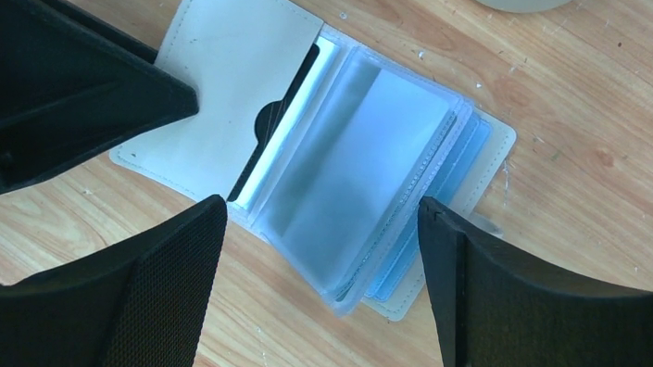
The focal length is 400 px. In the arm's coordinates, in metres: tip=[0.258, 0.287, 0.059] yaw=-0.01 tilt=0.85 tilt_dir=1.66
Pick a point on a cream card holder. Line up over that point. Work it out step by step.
Cream card holder: at (325, 137)
Where the gripper would land: (327, 200)
Offset right in the picture ≈ -0.002 m
Offset up in the picture ≈ 0.027 m
Picture right, in the arm's axes = (cos(yaw), sin(yaw)) = (cos(-0.01), sin(-0.01)) = (1.000, -0.010)
Picture up, in the arm's axes = (-sin(yaw), cos(yaw)) = (0.010, 1.000)
Move = offset right × picture right + offset up × picture up = -0.002 × (1.000, -0.010) + 0.027 × (0.010, 1.000) = (-0.002, 0.027) m
Goal = tip + move = (0.258, 0.287) + (-0.002, 0.027) = (0.256, 0.314) m
Distance to move = √((-0.002)² + 0.027²) = 0.027 m
Already lined up (within 0.02 m)? 0.027 ≥ 0.02, so no
